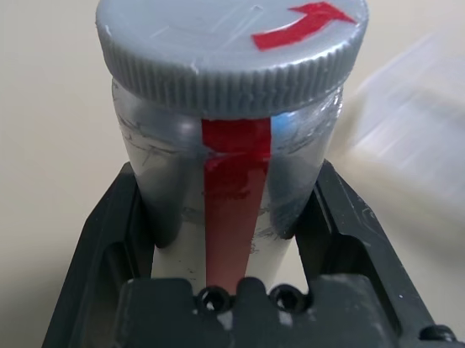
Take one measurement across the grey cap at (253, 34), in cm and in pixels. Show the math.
True span ≈ 4.5 cm
Endpoints: (99, 34), (362, 34)
Span in pixels = 362 − 99 = 263 px
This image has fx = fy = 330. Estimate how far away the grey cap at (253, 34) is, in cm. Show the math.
Depth = focal length × true span / span in pixels = 330 × 4.5 / 263 = 5.6 cm
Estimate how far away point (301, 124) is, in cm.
6.2
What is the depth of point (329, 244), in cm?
7.9
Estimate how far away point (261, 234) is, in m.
0.086
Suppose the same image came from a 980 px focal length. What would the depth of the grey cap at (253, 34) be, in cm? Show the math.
Depth = focal length × true span / span in pixels = 980 × 4.5 / 263 = 16.8 cm
